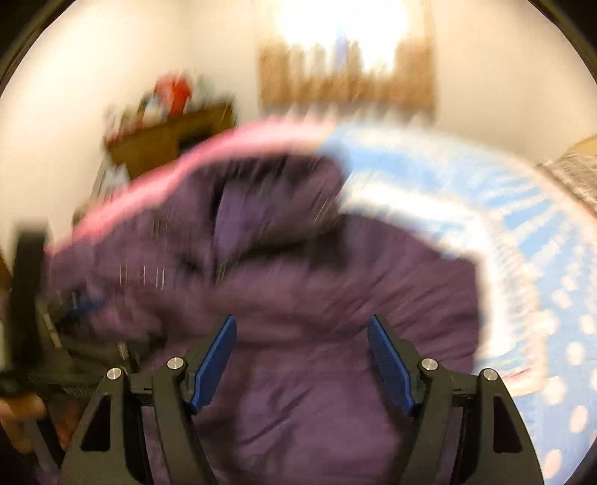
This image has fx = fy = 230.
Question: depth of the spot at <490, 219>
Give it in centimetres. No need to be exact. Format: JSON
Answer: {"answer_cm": 25}

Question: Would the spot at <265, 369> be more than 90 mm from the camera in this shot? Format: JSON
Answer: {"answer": true}

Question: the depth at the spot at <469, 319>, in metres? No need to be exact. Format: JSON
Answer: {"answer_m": 0.12}

